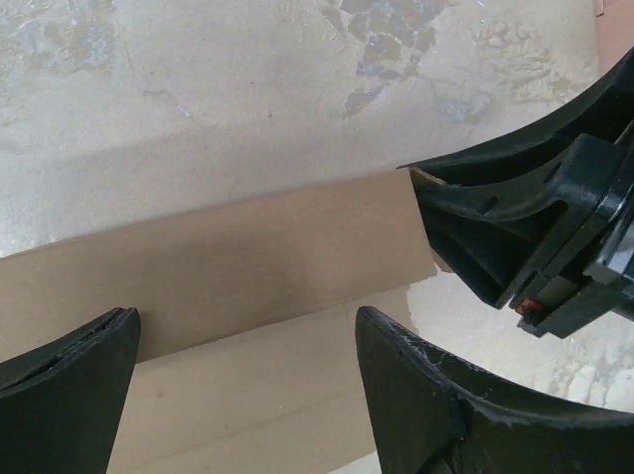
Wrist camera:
Quick check: fingertips to the cardboard at [247, 277], along the approach axis, how far?
2.1 centimetres

